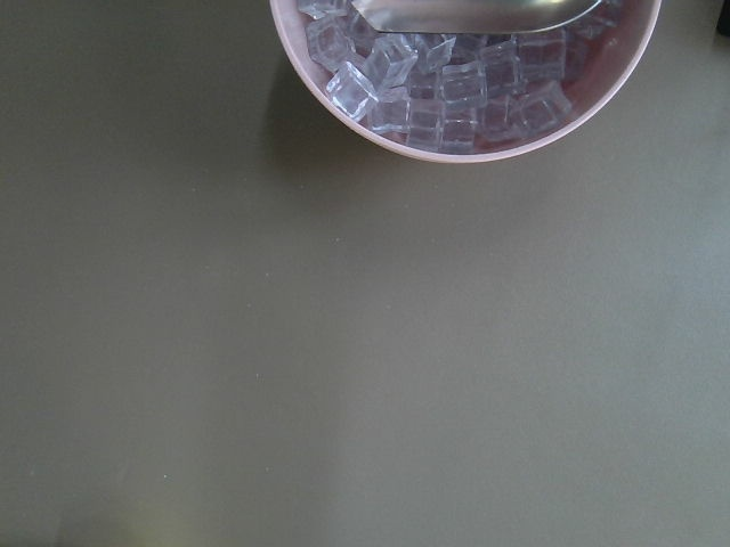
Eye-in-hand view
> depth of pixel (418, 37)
Around 11.9 inches.
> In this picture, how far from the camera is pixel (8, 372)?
Around 14.5 inches.
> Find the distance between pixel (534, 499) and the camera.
Around 14.2 inches.
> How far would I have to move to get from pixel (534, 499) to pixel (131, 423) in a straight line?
Around 11.1 inches.
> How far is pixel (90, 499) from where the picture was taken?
Around 14.5 inches.
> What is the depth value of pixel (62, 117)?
Around 14.5 inches.
